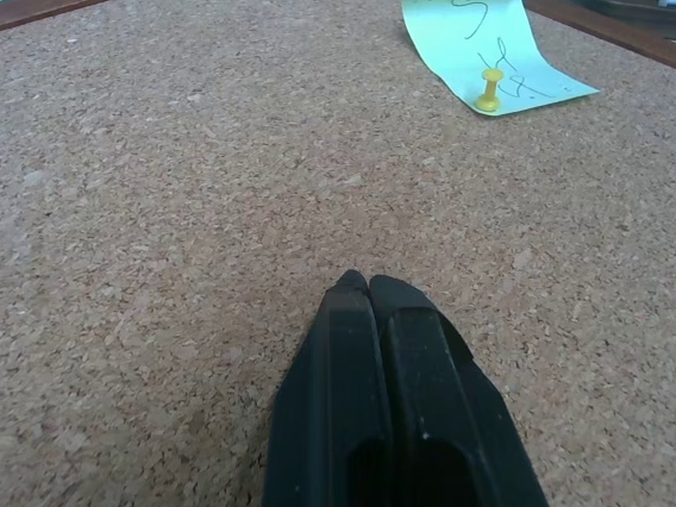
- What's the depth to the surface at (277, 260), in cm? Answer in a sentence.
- The distance from the camera to the surface at (277, 260) is 11.2 cm.
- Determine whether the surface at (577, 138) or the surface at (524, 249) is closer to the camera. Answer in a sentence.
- Between the surface at (577, 138) and the surface at (524, 249), the one closer to the camera is the surface at (524, 249).
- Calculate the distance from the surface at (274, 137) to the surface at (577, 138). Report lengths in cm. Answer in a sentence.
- The estimated distance from the surface at (577, 138) to the surface at (274, 137) is 10.0 cm.
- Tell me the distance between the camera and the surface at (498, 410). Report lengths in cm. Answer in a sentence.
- From the viewpoint of this photo, the surface at (498, 410) is 6.4 cm away.
